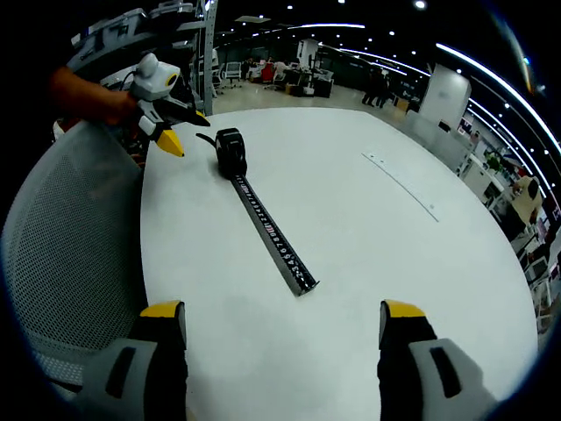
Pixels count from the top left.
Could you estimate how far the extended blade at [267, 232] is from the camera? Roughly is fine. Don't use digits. twenty-six centimetres
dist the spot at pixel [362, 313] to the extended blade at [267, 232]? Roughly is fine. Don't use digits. seventeen centimetres
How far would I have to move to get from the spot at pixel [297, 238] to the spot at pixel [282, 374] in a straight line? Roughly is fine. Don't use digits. nineteen centimetres
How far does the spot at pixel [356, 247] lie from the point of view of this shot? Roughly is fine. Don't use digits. twenty-seven centimetres
